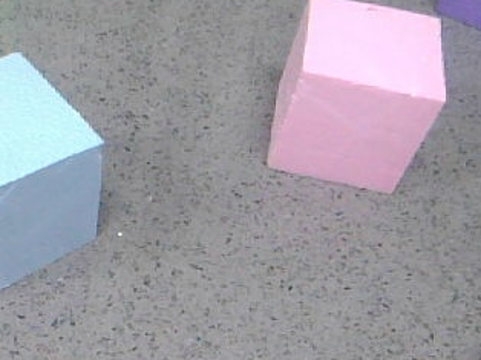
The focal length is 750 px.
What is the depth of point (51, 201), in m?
0.289
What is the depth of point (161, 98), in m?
0.388
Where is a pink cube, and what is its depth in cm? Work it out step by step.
Pixel: (363, 86)
Opposite edges: (343, 183), (380, 6)
Apparent span = √((380 − 343)² + (183 − 6)²) = 181 px
Actual span ≈ 8.2 cm
Distance = focal length × actual span ÷ apparent span = 750 × 8.2 ÷ 181 = 34.0 cm
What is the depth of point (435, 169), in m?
0.381
